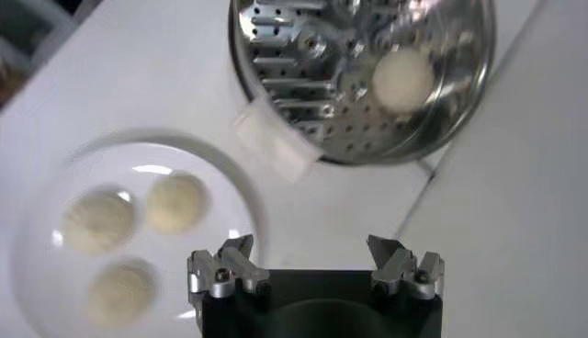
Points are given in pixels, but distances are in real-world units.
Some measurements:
Say how far the spot at (502, 265) is from the spot at (278, 140). Reply in plain English.
Answer: Around 354 millimeters.
Which is nearer to us in this shot, the spot at (573, 262) or the spot at (247, 174)? Reply in plain English.
Answer: the spot at (573, 262)
What is the distance between the camera and the spot at (25, 125)? Reply in plain English.
Answer: The depth is 392 millimeters.
What depth does the camera see the spot at (502, 265) at? Reply in plain English.
Answer: Roughly 389 millimeters from the viewpoint.
Seen from the camera, which is farther off, the spot at (473, 135) or the spot at (278, 140)? Reply in plain English.
Answer: The spot at (473, 135).
